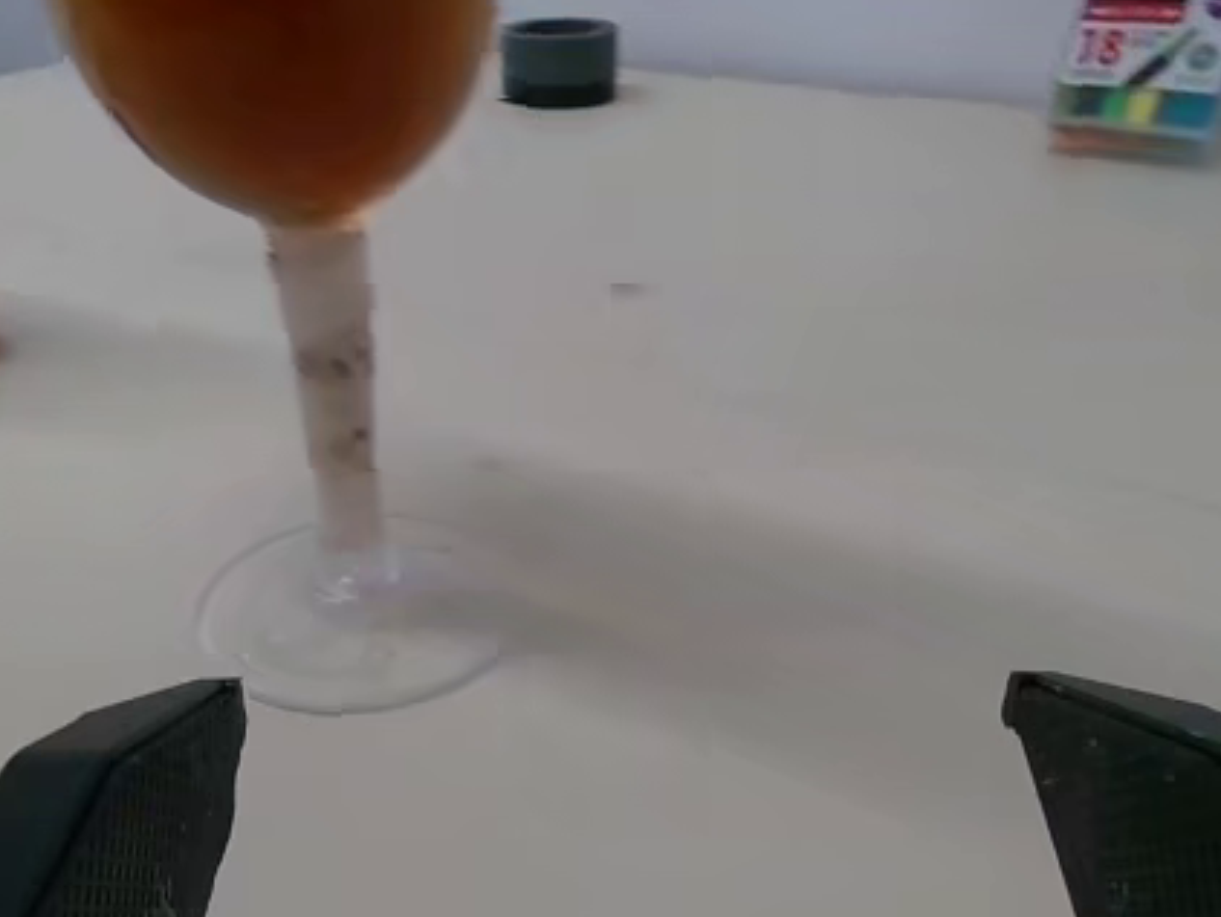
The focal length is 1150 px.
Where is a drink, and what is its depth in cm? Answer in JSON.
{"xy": [284, 56], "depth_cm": 16.2}
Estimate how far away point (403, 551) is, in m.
0.26
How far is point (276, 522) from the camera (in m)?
0.28
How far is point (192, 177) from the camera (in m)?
0.18
